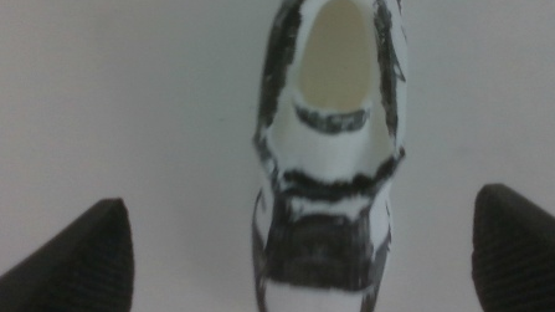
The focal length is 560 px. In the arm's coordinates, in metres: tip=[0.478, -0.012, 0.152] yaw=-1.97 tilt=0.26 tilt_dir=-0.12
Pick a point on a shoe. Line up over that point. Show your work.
Shoe: pixel (328, 136)
Where the gripper would land: (314, 166)
Error right in the picture: about 0.005 m
Error up in the picture: about 0.010 m
Picture right, in the arm's axes = (cos(yaw), sin(yaw)) = (cos(-1.97), sin(-1.97)) = (-0.389, -0.921)
Picture up, in the arm's axes = (-sin(yaw), cos(yaw)) = (0.921, -0.389)
Move = error right * picture right + error up * picture up = 0.005 * (-0.389, -0.921) + 0.010 * (0.921, -0.389) = (0.007, -0.008) m
New position = tip + move = (0.478, -0.012) + (0.007, -0.008) = (0.485, -0.020) m
Distance to move = sqrt(0.007^2 + (-0.008)^2) = 0.011 m
Lined up before the move (within 0.02 m)? 0.011 < 0.02, so yes
